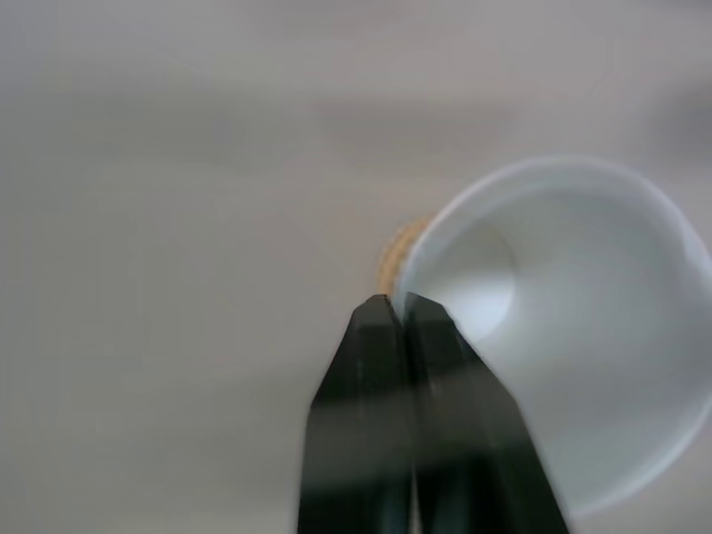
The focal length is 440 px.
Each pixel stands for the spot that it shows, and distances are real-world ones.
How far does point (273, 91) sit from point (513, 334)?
0.117m

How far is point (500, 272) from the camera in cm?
14.8

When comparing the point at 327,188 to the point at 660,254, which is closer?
the point at 660,254

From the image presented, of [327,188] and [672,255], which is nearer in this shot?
[672,255]

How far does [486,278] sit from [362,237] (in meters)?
0.052

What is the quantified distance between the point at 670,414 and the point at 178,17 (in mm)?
175

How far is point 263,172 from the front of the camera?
0.160 meters

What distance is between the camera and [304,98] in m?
0.158

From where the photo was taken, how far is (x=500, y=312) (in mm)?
149

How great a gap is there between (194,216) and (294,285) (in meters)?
0.045

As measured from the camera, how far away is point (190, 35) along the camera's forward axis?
143 mm

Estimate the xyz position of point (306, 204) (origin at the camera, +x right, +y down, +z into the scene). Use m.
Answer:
(-0.016, -0.024, 0.167)

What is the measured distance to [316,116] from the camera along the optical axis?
160mm

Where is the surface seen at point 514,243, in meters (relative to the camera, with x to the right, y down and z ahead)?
(0.054, -0.008, 0.142)

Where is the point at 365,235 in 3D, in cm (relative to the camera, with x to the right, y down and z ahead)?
(0.6, -1.3, 17.5)

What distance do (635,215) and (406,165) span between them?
0.091 metres

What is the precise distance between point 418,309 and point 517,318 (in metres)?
0.076

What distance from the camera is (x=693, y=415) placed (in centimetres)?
9.1

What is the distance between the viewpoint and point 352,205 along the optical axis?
17.1cm

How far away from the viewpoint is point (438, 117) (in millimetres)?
172
